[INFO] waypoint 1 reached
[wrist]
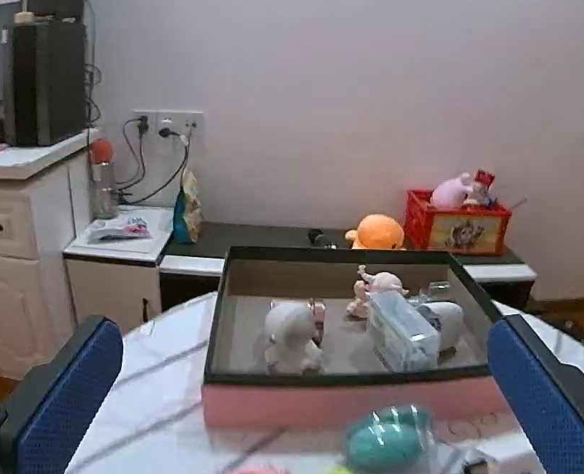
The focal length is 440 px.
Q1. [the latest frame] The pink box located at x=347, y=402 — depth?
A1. 325 mm

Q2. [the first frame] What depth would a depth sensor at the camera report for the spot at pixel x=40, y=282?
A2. 1052 mm

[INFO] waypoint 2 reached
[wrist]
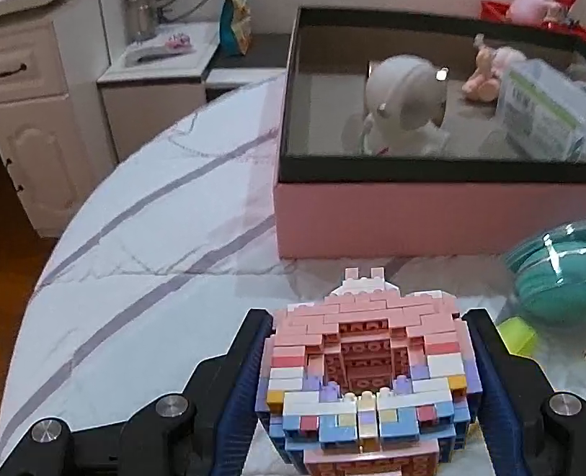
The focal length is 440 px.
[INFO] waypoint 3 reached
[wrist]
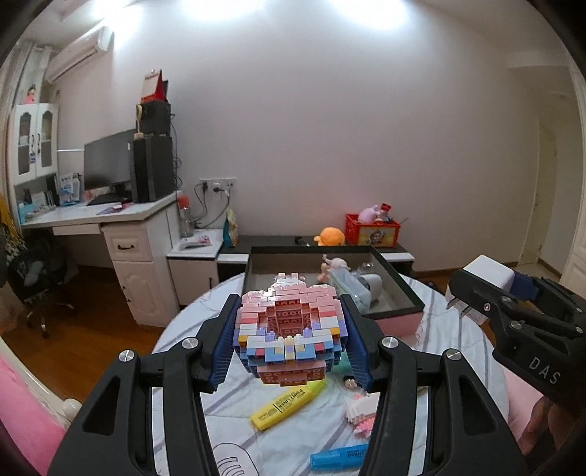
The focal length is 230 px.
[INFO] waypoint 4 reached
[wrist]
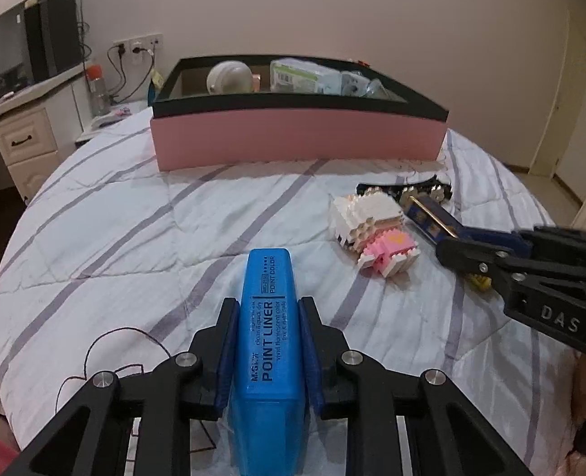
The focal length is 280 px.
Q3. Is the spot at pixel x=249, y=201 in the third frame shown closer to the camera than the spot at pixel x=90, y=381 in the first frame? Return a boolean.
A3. false

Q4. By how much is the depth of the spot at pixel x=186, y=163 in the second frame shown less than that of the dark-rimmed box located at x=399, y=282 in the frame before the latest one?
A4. 96 mm

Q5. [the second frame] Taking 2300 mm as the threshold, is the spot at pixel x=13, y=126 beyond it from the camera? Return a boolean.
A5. false

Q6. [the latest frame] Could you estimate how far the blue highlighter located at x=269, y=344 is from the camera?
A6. 93 mm

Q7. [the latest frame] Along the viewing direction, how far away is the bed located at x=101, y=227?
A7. 148 mm

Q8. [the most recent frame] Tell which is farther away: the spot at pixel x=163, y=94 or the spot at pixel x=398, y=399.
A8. the spot at pixel x=163, y=94

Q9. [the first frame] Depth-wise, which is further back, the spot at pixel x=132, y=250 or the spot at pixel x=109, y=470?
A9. the spot at pixel x=132, y=250

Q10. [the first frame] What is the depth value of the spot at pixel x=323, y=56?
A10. 1367 mm

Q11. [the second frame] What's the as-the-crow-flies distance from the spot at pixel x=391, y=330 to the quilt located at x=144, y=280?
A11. 143 mm

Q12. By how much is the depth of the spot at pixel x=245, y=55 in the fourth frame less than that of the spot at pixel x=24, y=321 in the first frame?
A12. 757 mm

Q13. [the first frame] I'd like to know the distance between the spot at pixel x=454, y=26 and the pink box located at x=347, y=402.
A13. 1424 mm

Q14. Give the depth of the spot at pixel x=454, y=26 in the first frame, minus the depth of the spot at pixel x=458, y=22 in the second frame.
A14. 993 mm

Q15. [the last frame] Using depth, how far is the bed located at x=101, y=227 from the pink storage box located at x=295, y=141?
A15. 161 mm

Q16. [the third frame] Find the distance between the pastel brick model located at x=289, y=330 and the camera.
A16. 110 mm

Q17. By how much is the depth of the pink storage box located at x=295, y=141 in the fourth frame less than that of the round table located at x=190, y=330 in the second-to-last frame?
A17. 93 mm

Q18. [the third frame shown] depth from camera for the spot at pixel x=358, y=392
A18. 221 mm

